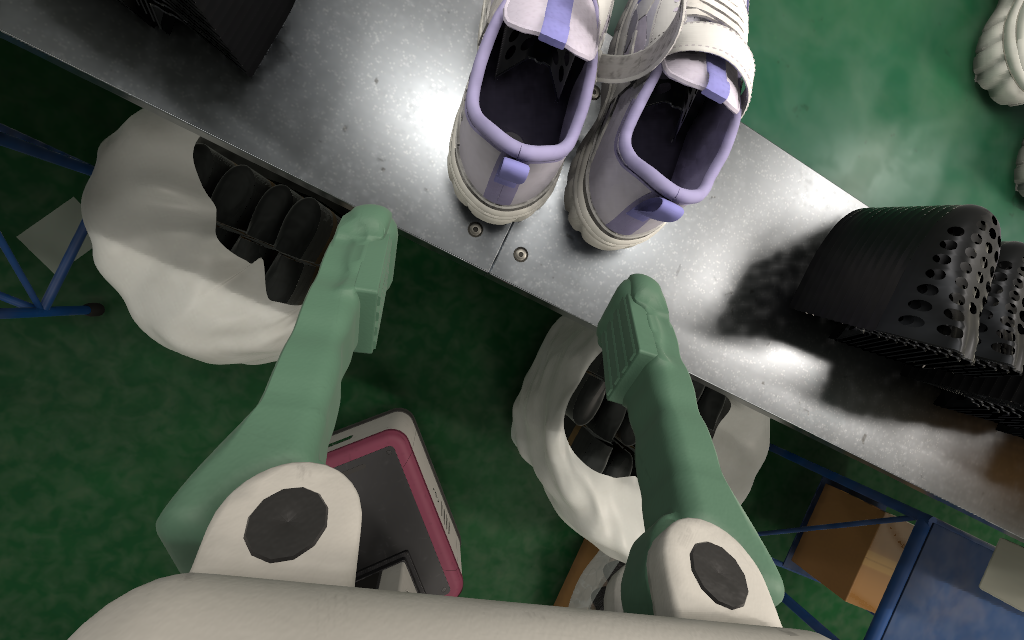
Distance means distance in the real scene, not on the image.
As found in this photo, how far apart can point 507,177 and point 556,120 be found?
10.8 centimetres

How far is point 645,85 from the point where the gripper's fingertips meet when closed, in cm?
15.2

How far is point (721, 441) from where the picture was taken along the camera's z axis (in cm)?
78.2

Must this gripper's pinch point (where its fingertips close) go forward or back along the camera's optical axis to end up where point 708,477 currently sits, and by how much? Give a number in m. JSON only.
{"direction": "back", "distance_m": 0.055}

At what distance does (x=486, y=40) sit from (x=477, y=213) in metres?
0.093

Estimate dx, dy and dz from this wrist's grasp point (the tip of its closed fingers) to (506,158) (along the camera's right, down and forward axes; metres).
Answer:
(-0.001, -0.060, 0.043)

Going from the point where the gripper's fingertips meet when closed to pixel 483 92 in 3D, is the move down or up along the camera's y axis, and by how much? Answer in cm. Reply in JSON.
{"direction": "up", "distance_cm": 13.3}

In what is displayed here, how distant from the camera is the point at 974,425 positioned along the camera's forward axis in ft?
1.212

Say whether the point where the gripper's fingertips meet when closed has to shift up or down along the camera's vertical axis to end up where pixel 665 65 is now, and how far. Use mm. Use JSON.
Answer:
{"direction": "up", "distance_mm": 119}

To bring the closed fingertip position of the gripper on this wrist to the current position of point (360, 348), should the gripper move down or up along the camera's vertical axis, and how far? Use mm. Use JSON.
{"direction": "down", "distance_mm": 21}

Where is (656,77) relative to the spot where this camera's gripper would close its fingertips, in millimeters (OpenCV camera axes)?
(79, -115, 73)

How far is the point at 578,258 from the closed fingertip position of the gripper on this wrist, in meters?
0.167

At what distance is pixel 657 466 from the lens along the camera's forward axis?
0.288 ft

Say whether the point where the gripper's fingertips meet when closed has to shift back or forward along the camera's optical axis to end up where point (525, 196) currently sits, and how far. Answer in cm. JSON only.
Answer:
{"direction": "forward", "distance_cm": 9.8}

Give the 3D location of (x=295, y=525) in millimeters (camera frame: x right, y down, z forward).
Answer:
(-28, 26, 50)

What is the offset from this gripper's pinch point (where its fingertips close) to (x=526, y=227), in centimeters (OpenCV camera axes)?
(1.2, -5.3, 14.8)

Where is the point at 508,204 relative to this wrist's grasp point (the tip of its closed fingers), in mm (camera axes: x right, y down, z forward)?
(0, -57, 103)

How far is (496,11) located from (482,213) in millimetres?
102

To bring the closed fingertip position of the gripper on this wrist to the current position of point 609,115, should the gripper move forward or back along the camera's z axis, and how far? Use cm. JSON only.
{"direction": "forward", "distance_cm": 10.5}

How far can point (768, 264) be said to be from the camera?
0.320 m
